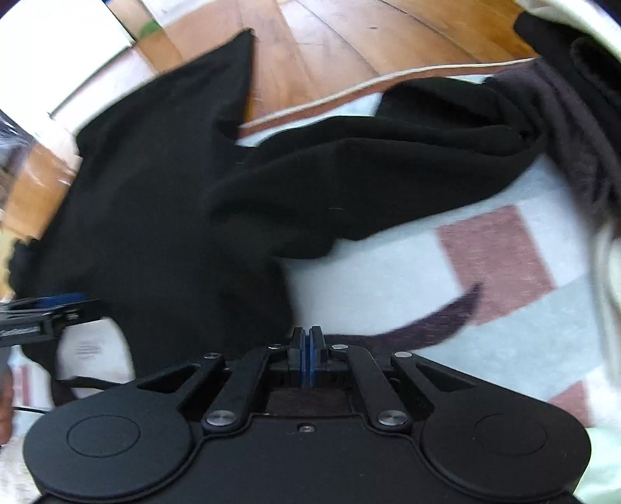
Q1. Given 7 centimetres, is the spot at pixel (x=323, y=363) nearer the camera than that?
A1. No.

Q2. Given 30 centimetres, is the spot at pixel (x=440, y=339) nearer the camera than that?
A2. Yes.

Q3. Given 2 centimetres, is the spot at pixel (x=295, y=486) nearer the camera than that?
A3. No.

Q4. Given 30 centimetres, is the spot at pixel (x=410, y=270) nearer the camera than that?
A4. Yes.

Q5. Given 7.8 centimetres, is the spot at pixel (x=401, y=232) nearer the camera than that?
A5. No.

Q6. Given 24 centimetres, is the spot at pixel (x=254, y=188) nearer the camera than that?
A6. Yes.

